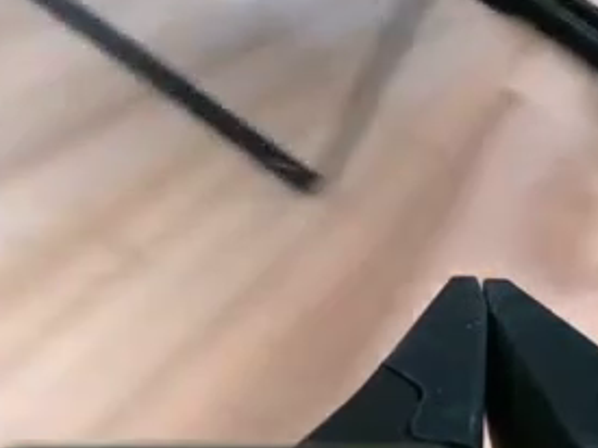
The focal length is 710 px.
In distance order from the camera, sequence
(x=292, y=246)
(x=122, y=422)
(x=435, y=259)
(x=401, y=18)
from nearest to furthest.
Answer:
(x=122, y=422) → (x=292, y=246) → (x=435, y=259) → (x=401, y=18)

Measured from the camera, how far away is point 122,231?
274 mm

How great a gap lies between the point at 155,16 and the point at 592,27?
352 mm

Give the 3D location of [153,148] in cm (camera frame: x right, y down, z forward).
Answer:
(-5.9, -3.2, 30.7)

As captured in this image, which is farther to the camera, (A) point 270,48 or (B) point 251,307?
(A) point 270,48

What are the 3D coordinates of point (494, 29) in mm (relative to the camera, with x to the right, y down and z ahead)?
(146, -145, 504)

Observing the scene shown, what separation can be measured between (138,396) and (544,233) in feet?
0.738

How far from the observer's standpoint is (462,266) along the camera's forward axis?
32.3 cm

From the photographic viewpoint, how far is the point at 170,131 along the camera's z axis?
12.50 inches

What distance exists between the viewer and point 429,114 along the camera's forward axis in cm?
39.9

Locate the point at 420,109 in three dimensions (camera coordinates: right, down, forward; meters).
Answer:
(0.070, -0.065, 0.397)

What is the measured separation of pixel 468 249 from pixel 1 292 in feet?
0.644

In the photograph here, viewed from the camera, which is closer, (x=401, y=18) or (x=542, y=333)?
(x=542, y=333)

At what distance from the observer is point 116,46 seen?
0.342 metres

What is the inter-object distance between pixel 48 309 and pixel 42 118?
91 mm

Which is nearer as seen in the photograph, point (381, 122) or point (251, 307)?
point (251, 307)

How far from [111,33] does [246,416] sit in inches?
7.89

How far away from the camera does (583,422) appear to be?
6.0 cm

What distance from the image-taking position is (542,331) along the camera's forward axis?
0.081 m

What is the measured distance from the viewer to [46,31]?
1.096ft

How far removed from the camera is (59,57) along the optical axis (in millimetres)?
326

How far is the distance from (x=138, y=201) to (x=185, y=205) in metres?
0.018

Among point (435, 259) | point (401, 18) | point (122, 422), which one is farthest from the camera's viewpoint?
point (401, 18)
